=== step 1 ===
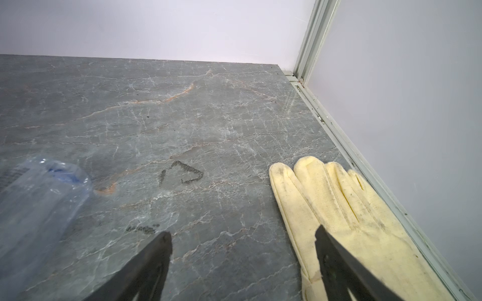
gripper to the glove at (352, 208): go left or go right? Right
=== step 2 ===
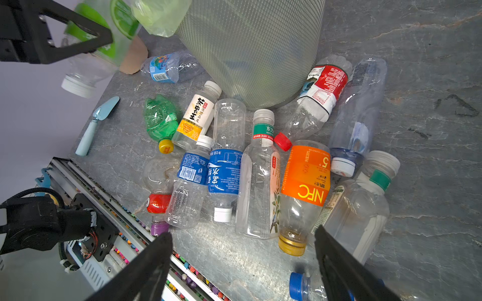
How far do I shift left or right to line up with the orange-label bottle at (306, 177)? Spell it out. Ten centimetres right
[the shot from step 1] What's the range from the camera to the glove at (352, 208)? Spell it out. Nineteen centimetres
